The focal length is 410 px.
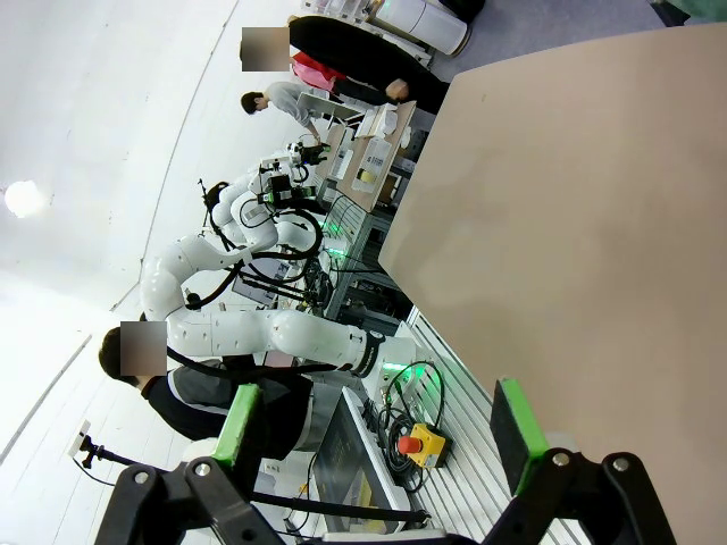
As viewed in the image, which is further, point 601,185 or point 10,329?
point 10,329

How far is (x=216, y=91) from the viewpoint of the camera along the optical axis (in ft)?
11.558

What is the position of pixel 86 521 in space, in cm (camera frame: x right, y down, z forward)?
(-133.3, 116.9, 139.5)

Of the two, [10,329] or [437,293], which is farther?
[10,329]

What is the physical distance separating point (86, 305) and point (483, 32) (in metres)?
4.536

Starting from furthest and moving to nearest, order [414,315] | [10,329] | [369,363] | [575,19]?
[10,329] → [575,19] → [414,315] → [369,363]

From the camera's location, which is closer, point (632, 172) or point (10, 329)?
point (632, 172)

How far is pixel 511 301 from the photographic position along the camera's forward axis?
59.1 centimetres

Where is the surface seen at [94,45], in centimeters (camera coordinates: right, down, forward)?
(-265.0, -228.3, 294.9)

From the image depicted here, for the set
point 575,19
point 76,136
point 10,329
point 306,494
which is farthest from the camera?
point 76,136

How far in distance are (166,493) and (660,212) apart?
1.621 ft

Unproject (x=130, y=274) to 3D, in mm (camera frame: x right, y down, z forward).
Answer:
(-2494, -44, 3897)

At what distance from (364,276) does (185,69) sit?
2864 mm

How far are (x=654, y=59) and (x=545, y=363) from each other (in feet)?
1.476

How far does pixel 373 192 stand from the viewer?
2082 millimetres

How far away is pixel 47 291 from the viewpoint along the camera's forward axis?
3.266 metres

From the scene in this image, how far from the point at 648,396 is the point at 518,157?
48.5 centimetres

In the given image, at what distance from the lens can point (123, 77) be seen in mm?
3176

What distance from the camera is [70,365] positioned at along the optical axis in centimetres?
246.0

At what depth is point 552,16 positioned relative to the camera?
2126 millimetres

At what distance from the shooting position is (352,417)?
119.8 cm

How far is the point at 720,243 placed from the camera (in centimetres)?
29.1

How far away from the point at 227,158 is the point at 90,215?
1583 mm
